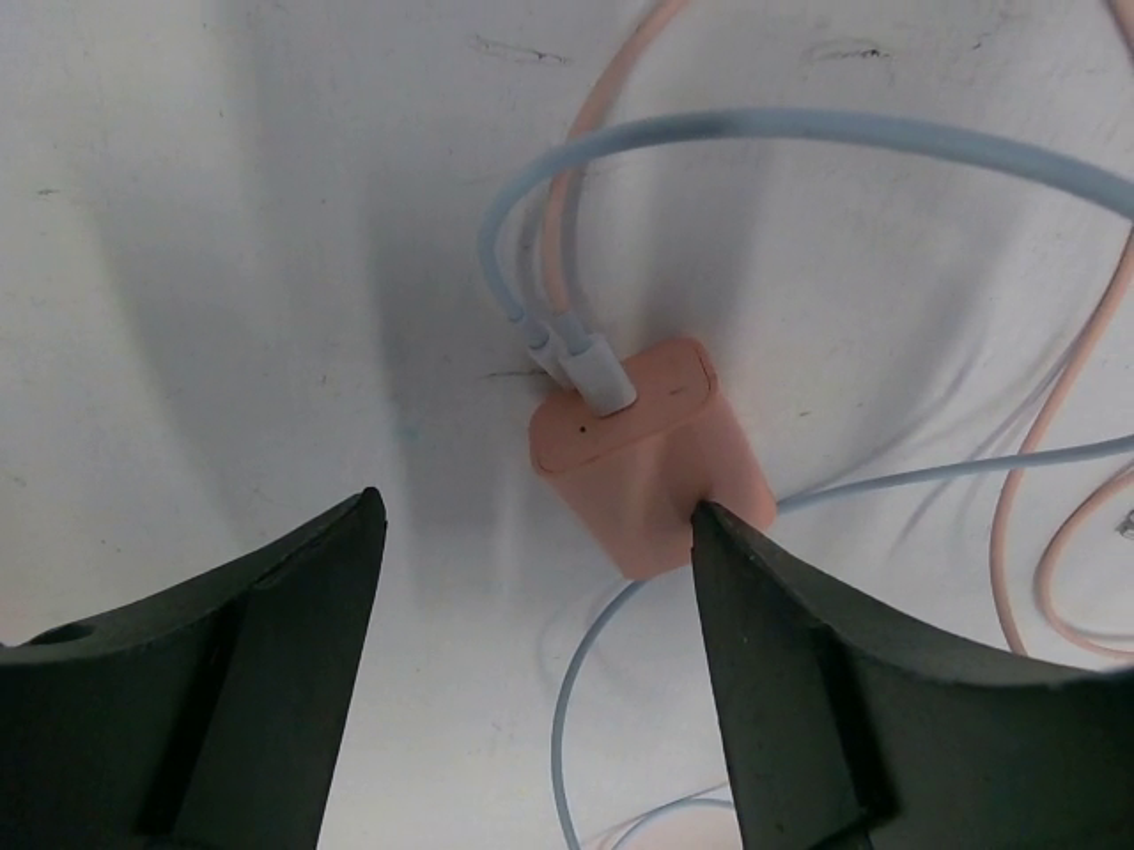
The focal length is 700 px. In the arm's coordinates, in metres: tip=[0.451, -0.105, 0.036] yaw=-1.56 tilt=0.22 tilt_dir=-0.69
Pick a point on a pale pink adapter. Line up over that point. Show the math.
Pale pink adapter: at (631, 470)
Spot straight below the gripper: (526, 435)
Offset right in the image ≈ 0.019 m
Offset up in the image ≈ 0.013 m (measured parallel to the ground, though from here the point appears below the landing spot)
Image right, in the arm's axes = (cos(yaw), sin(yaw)) = (cos(-1.56), sin(-1.56)) = (0.011, -1.000)
Image up, in the arm's axes = (-sin(yaw), cos(yaw)) = (1.000, 0.011)
Move = offset right × image right + offset up × image up = 0.019 × (0.011, -1.000) + 0.013 × (1.000, 0.011) = (0.013, -0.019) m
Target = tip + move = (0.451, -0.105) + (0.013, -0.019) = (0.464, -0.124) m
Length of the move = √(0.013² + (-0.019)²) = 0.023 m
Already lined up (within 0.02 m)? 0.023 ≥ 0.02, so no
